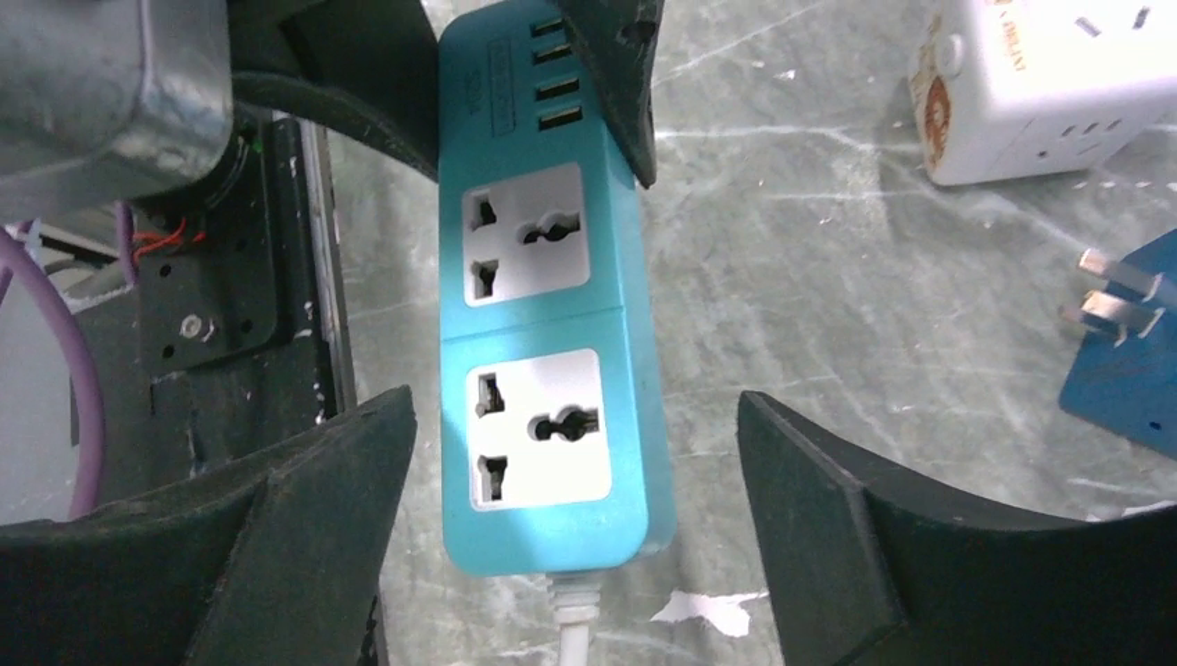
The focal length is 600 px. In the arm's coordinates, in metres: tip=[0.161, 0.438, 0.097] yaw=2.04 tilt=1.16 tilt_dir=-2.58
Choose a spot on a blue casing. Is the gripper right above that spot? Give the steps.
Blue casing: pixel (1118, 394)
Spot straight below the gripper: (576, 405)
Offset right in the picture ≈ 0.150 m
Offset up in the picture ≈ 0.008 m
Picture right, in the arm's axes = (cos(yaw), sin(yaw)) = (cos(2.04), sin(2.04)) = (-0.452, 0.892)
Picture up, in the arm's axes = (-sin(yaw), cos(yaw)) = (-0.892, -0.452)
Move = offset right × picture right + offset up × picture up = 0.150 × (-0.452, 0.892) + 0.008 × (-0.892, -0.452) = (-0.075, 0.130) m
Target = tip + move = (0.161, 0.438) + (-0.075, 0.130) = (0.086, 0.568) m
Distance to move = √((-0.075)² + 0.130²) = 0.150 m
Lined up (within 0.02 m)? 0.150 ≥ 0.02, so no
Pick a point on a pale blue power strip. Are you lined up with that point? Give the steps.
Pale blue power strip: pixel (525, 128)
Spot straight below the gripper: (576, 405)
Offset right in the picture ≈ -0.013 m
Offset up in the picture ≈ 0.073 m
Picture right, in the arm's axes = (cos(yaw), sin(yaw)) = (cos(2.04), sin(2.04)) = (-0.452, 0.892)
Picture up, in the arm's axes = (-sin(yaw), cos(yaw)) = (-0.892, -0.452)
Move = offset right × picture right + offset up × picture up = -0.013 × (-0.452, 0.892) + 0.073 × (-0.892, -0.452) = (-0.059, -0.045) m
Target = tip + move = (0.161, 0.438) + (-0.059, -0.045) = (0.102, 0.393) m
Distance to move = √((-0.059)² + (-0.045)²) = 0.074 m
Lined up (within 0.02 m)? 0.074 ≥ 0.02, so no
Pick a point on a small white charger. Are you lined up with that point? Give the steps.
Small white charger: pixel (1044, 75)
Spot straight below the gripper: (576, 405)
Offset right in the picture ≈ 0.132 m
Offset up in the picture ≈ 0.097 m
Picture right, in the arm's axes = (cos(yaw), sin(yaw)) = (cos(2.04), sin(2.04)) = (-0.452, 0.892)
Picture up, in the arm's axes = (-sin(yaw), cos(yaw)) = (-0.892, -0.452)
Move = offset right × picture right + offset up × picture up = 0.132 × (-0.452, 0.892) + 0.097 × (-0.892, -0.452) = (-0.146, 0.074) m
Target = tip + move = (0.161, 0.438) + (-0.146, 0.074) = (0.015, 0.512) m
Distance to move = √((-0.146)² + 0.074²) = 0.164 m
Lined up (within 0.02 m)? 0.164 ≥ 0.02, so no
